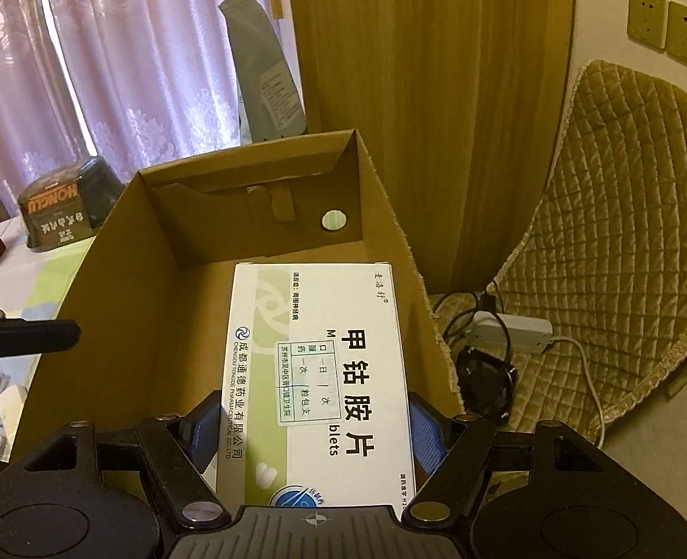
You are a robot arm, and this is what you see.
Operator: How far apart, point to point, are the spot at pixel column 467, row 168 and the spot at pixel column 208, row 224, in cm?
Robot: approx. 52.7 cm
Operator: The spot at pixel column 467, row 168 or the spot at pixel column 415, row 11: which one is farther away from the camera?
Robot: the spot at pixel column 467, row 168
Operator: Say whether the spot at pixel column 414, row 314 sits closer to the lens than the spot at pixel column 208, row 224 does. Return a boolean.
Robot: true
Operator: need distance the spot at pixel column 219, row 138 to the spot at pixel column 414, row 314
(in cm)
Robot: approx. 140.5 cm
Operator: How far into the scene is the spot at pixel column 219, row 138, counting from the camera, in cm?
Robot: approx. 138.0 cm
